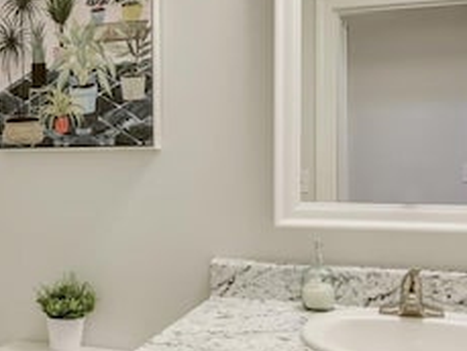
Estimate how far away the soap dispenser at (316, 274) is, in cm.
149.7
